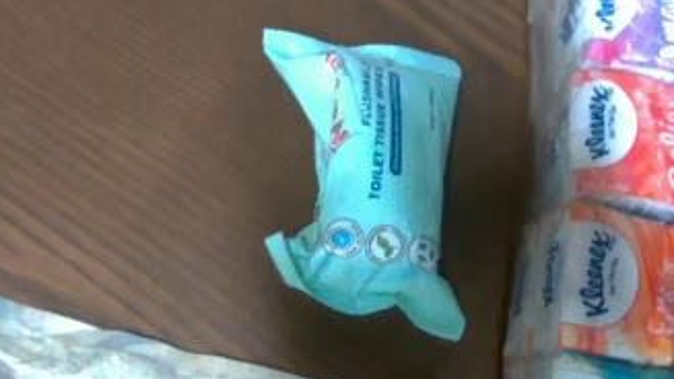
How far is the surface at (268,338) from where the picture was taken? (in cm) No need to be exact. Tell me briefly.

The surface at (268,338) is at a depth of 26 centimeters.

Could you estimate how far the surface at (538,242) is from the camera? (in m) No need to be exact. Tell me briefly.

The distance from the camera to the surface at (538,242) is 0.24 meters.

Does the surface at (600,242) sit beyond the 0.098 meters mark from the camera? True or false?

True

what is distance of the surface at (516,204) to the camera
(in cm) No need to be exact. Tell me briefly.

The surface at (516,204) sits 29 centimeters from the camera.

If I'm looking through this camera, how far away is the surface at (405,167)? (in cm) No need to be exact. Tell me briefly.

The distance between the lens and the surface at (405,167) is 25 centimeters.

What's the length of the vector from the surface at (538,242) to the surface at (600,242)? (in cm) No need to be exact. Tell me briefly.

The Euclidean distance from the surface at (538,242) to the surface at (600,242) measures 3 centimeters.

